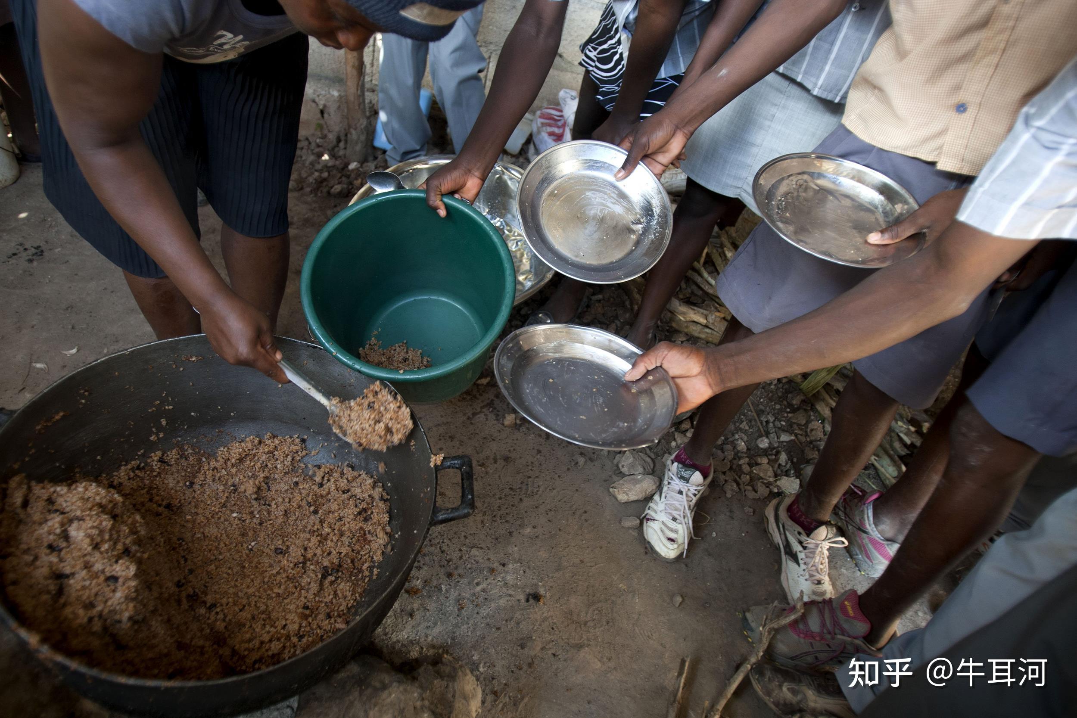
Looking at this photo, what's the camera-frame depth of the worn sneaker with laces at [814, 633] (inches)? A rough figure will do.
46 in

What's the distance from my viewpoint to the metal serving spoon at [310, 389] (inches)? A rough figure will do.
39 in

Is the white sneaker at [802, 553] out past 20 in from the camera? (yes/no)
yes

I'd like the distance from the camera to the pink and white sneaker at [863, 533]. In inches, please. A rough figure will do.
53 in

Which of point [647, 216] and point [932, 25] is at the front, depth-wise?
point [932, 25]

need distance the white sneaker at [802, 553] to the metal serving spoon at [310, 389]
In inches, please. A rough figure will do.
34 in

